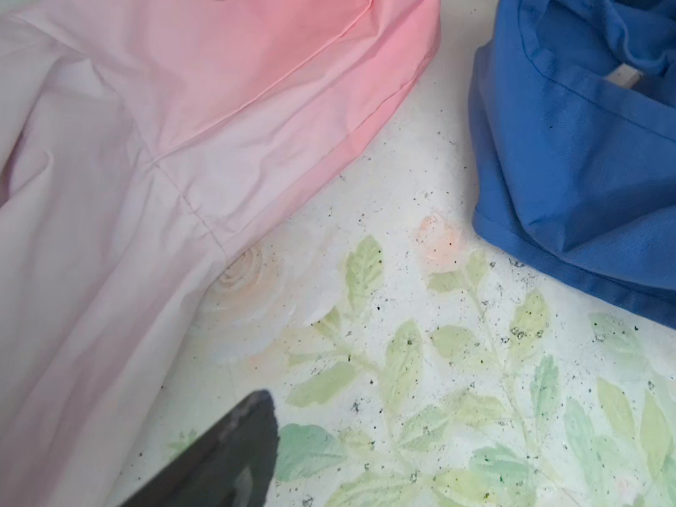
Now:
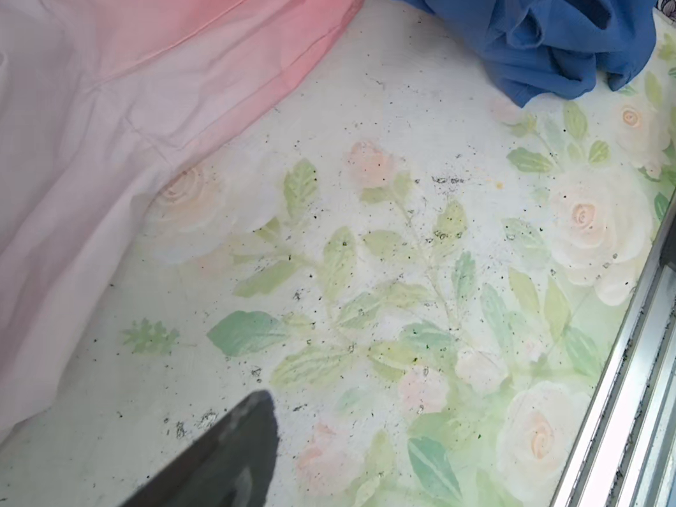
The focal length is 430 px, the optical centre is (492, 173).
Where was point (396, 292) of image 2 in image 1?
[466, 406]
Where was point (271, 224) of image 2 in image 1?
[331, 316]
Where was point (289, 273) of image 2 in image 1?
[348, 378]
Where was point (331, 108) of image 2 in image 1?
[399, 174]
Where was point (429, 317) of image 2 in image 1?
[504, 440]
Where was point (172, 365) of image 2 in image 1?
hidden
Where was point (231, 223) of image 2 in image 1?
[289, 314]
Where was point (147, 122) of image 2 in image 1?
[205, 202]
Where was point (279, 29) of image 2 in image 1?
[347, 88]
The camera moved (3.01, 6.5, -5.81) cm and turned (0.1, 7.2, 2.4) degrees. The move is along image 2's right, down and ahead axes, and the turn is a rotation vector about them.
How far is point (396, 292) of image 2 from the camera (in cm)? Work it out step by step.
Match in image 1: (466, 406)
Lens distortion: small, but non-square pixels can throw off triangulation
Depth by eye ≈ 36.5 cm
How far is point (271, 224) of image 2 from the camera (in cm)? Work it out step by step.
Match in image 1: (331, 316)
Lens distortion: small, but non-square pixels can throw off triangulation
Depth by eye ≈ 35.9 cm
